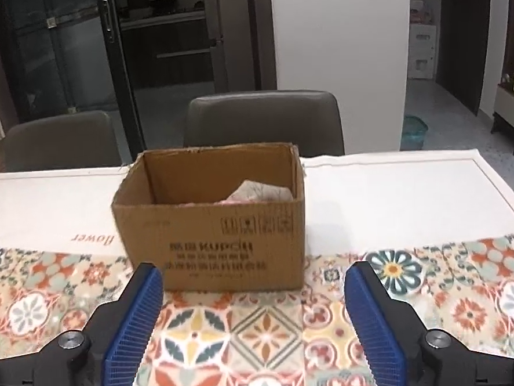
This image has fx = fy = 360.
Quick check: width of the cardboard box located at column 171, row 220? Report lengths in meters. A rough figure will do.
0.23 m
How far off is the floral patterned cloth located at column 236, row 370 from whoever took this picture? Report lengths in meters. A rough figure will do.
0.37 m
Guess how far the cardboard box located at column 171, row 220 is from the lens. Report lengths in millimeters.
408 mm
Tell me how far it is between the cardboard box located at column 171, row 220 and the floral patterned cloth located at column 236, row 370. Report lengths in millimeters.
192 mm
